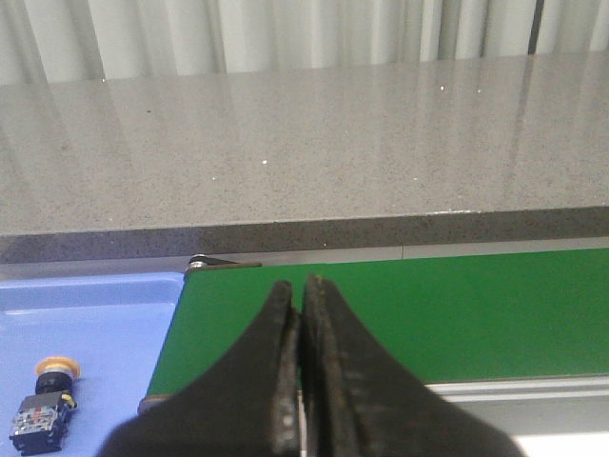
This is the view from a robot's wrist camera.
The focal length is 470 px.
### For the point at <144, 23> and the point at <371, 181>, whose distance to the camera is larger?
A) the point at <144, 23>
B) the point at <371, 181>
A

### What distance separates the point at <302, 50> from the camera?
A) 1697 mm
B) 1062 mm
B

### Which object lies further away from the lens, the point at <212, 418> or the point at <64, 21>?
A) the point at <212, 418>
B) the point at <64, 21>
B

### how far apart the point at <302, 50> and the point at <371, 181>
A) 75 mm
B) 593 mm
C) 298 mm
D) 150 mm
B

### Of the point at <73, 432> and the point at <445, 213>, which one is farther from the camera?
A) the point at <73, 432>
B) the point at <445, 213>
B

